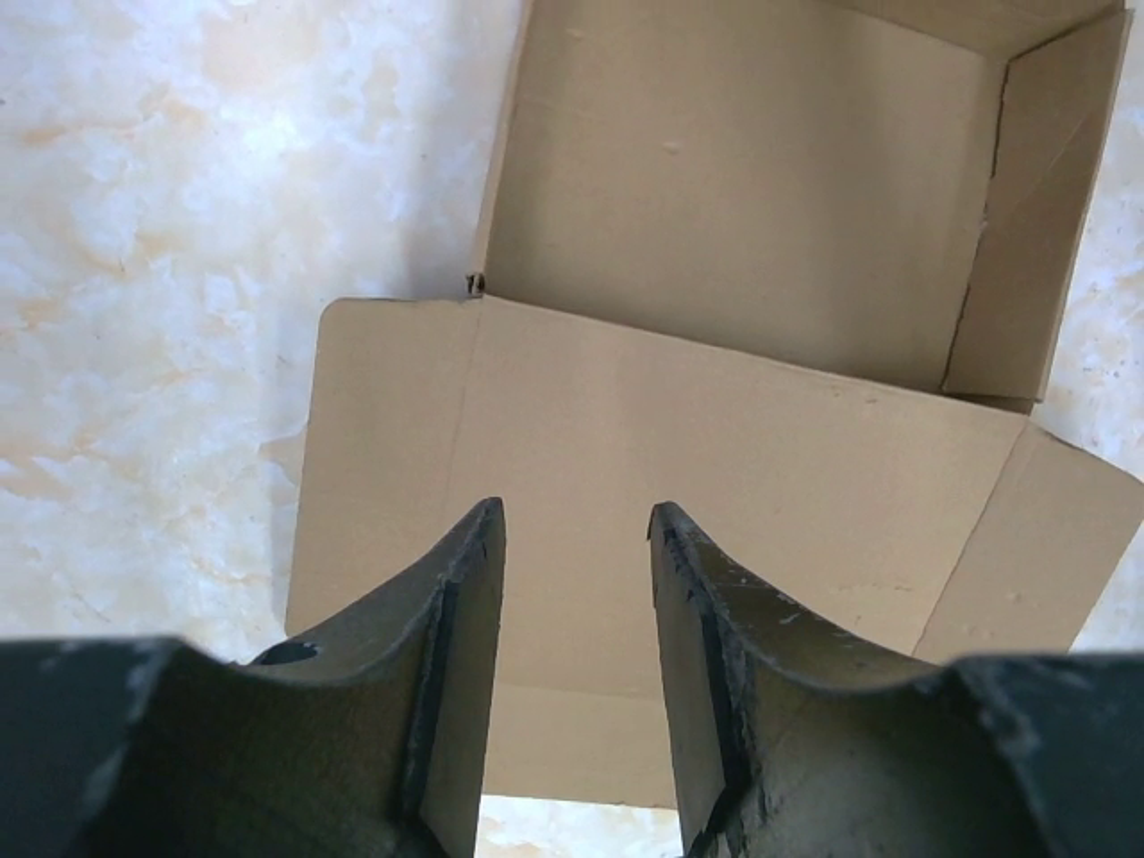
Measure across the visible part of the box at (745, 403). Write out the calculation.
Physical span: about 31.9 cm
Endpoints: (313, 403), (1030, 403)
Apparent span = 1030 - 313 = 717 px
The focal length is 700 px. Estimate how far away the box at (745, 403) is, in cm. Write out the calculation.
Depth = focal length * physical span / apparent span = 700 * 31.9 / 717 = 31.1 cm
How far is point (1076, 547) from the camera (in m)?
0.32
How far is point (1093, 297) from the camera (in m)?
0.39
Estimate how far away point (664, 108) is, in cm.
33.3
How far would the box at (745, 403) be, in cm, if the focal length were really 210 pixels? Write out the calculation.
Depth = focal length * physical span / apparent span = 210 * 31.9 / 717 = 9.3 cm
